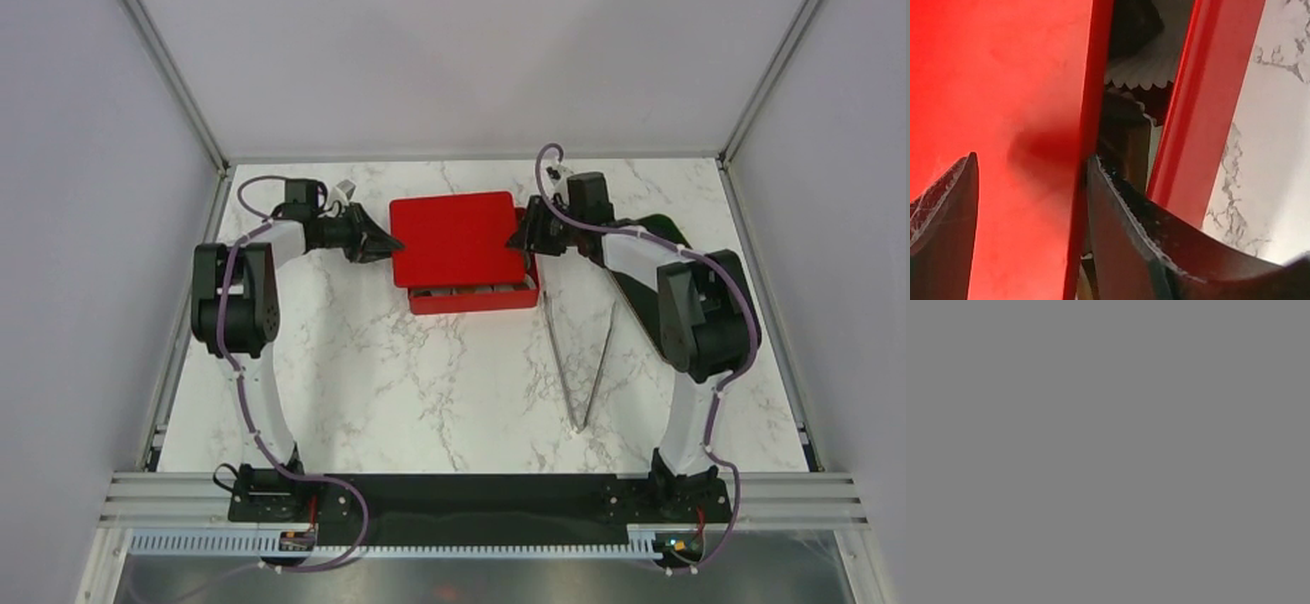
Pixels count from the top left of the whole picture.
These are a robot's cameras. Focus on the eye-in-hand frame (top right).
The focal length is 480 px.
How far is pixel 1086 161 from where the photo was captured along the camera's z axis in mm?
149

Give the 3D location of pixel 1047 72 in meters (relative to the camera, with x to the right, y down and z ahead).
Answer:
(-0.019, -0.023, 0.144)

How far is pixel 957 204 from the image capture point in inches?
4.28

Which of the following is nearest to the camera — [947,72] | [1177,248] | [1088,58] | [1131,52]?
[1177,248]

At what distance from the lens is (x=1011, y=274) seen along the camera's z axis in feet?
0.55

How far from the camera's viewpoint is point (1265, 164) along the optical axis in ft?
0.61

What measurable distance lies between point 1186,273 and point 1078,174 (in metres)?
0.08

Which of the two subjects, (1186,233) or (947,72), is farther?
(947,72)

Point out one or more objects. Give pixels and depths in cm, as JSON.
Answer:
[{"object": "box", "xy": [1225, 53], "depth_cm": 14.7}, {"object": "chocolate", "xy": [1133, 16], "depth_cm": 17.1}]

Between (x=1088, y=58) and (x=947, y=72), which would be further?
(x=947, y=72)

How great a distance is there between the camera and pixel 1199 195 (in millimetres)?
178

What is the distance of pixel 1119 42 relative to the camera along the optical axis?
17.7 centimetres

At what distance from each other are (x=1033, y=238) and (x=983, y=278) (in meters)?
0.03

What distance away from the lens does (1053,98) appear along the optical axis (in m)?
0.14

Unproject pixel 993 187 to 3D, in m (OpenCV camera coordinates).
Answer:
(-0.040, 0.013, 0.162)

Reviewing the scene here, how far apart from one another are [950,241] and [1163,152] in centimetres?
6.1

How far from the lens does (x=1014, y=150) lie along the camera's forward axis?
15.5 centimetres

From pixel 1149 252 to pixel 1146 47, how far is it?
11.5 centimetres
